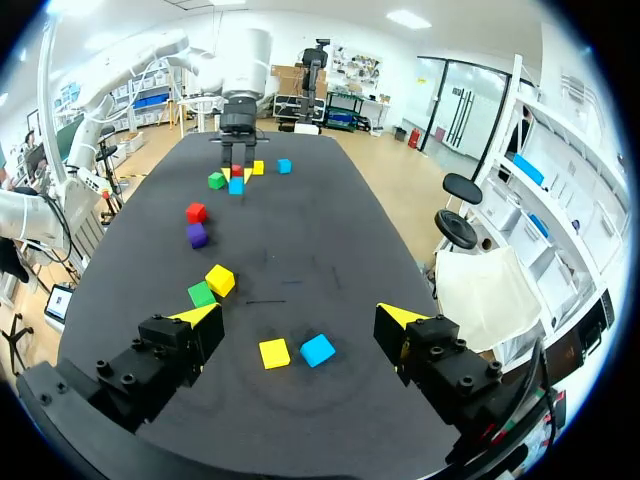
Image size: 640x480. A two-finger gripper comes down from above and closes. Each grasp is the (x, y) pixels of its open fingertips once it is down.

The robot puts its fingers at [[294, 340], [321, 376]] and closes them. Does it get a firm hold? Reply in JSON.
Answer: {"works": true}

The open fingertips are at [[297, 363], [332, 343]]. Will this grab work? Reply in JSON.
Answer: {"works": true}

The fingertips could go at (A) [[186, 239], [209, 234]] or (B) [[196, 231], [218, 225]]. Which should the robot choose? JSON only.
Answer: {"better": "A", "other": "finger_hits_object"}

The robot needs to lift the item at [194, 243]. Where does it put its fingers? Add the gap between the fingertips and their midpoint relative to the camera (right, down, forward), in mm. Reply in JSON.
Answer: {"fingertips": [[185, 244], [210, 234]], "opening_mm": 53, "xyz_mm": [-196, 13, 347]}

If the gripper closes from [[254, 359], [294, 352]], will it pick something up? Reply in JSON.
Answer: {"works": true}

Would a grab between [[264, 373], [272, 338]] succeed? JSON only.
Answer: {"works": true}

